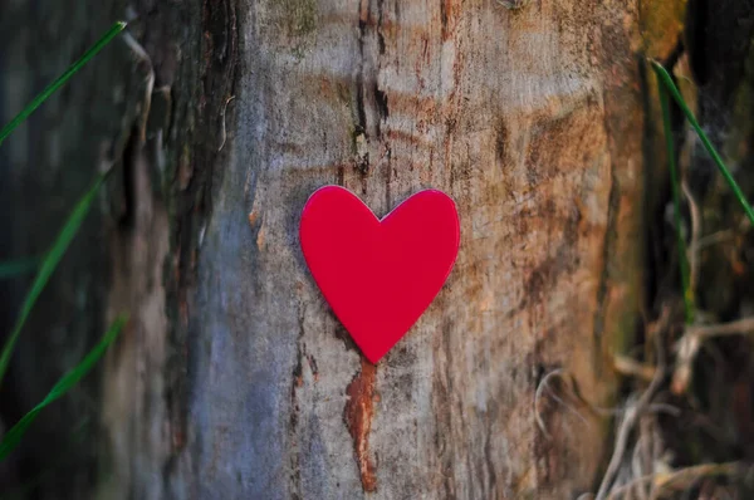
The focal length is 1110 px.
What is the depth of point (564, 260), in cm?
32.3
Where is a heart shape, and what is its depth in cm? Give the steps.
Position in the image: (378, 260)
Edge pixels: (349, 191), (397, 341)
Size in pixels = sqrt((397 - 349)^2 + (341 - 191)^2) = 157 px
Real size ≈ 4.2 cm
Depth = focal length * real size / size in pixels = 1110 * 4.2 / 157 = 29.7 cm
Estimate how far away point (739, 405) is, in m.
0.39
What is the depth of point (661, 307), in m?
0.36
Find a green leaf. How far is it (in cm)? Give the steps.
Position in the image: (677, 205)
Edge pixels: (657, 77), (690, 323)
Size in pixels = sqrt((690 - 657)^2 + (323 - 77)^2) = 248 px
Real size ≈ 7.5 cm
Depth = focal length * real size / size in pixels = 1110 * 7.5 / 248 = 33.6 cm
